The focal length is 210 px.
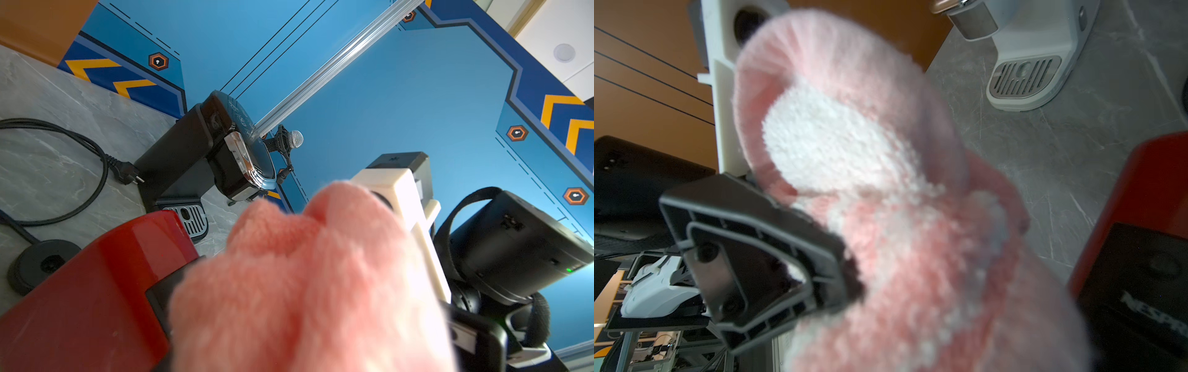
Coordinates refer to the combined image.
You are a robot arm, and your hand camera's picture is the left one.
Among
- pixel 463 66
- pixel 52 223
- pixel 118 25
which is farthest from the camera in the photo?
pixel 463 66

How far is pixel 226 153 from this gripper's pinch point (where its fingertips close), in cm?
30.1

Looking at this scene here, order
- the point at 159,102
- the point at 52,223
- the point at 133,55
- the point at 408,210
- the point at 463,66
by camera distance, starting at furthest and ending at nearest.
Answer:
the point at 463,66
the point at 159,102
the point at 133,55
the point at 52,223
the point at 408,210

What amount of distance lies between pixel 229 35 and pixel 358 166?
1.813 feet

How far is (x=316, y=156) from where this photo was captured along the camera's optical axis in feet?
2.710

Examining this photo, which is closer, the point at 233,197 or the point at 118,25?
the point at 233,197

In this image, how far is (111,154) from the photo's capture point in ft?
1.316

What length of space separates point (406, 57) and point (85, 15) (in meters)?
0.860

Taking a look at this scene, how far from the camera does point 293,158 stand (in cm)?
86.4

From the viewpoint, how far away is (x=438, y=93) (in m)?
0.675

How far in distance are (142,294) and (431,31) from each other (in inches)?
38.34

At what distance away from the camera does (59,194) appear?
0.990ft

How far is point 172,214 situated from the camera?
0.211m

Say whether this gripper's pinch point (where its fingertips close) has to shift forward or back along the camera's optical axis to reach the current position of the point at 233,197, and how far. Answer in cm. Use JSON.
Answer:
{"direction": "forward", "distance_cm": 27.8}

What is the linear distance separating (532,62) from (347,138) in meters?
0.535

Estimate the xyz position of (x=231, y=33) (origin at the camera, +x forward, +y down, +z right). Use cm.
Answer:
(53.8, -36.1, -15.1)

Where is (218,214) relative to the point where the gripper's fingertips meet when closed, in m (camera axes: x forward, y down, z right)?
(0.470, 0.031, -0.196)

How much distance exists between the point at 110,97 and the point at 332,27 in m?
0.648

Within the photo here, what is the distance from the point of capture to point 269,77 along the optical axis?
28.55 inches

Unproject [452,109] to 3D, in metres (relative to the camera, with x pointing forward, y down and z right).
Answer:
(0.659, -0.215, 0.513)

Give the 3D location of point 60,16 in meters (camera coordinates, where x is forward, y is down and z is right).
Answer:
(0.368, -0.276, -0.408)

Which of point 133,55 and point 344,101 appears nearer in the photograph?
point 133,55

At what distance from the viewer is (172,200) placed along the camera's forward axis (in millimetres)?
429

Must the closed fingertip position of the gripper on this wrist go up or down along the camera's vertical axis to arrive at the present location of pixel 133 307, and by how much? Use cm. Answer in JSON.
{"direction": "down", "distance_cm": 4.8}

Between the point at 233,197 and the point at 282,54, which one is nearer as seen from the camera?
the point at 233,197

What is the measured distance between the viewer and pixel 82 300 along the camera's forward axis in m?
0.177

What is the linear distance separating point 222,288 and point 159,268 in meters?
0.166
